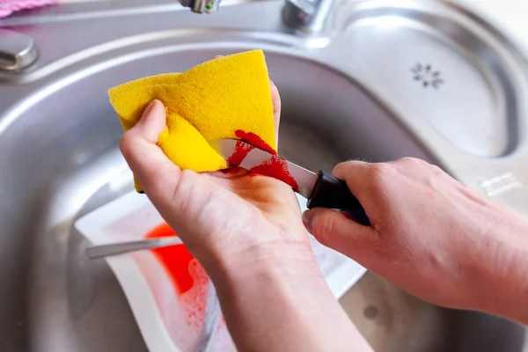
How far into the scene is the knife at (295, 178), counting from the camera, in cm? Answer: That's 42cm.
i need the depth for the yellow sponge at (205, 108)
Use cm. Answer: Looks like 42cm.
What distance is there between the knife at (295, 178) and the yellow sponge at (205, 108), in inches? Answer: Roughly 3in.
